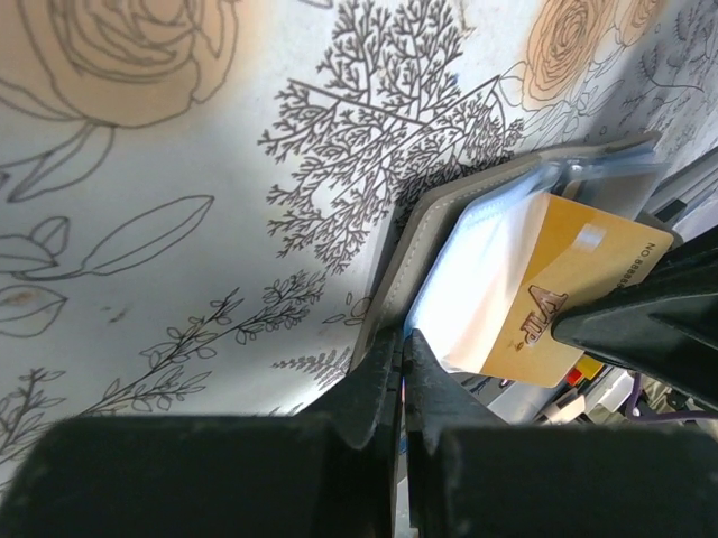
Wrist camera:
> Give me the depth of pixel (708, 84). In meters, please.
0.236 m.
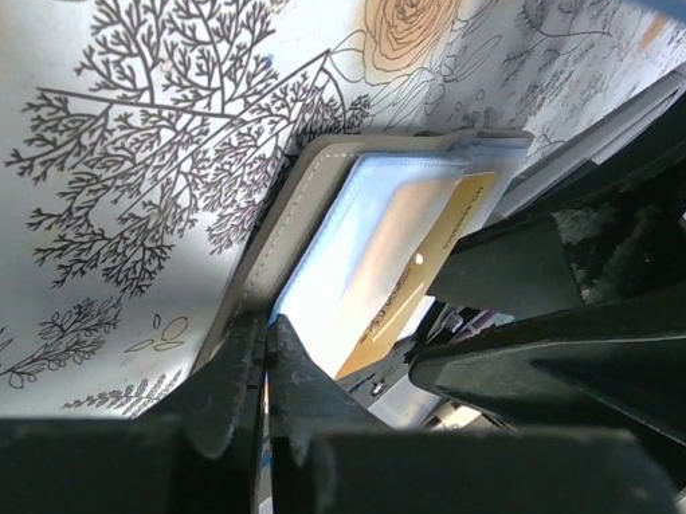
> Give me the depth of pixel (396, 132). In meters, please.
0.154 m.
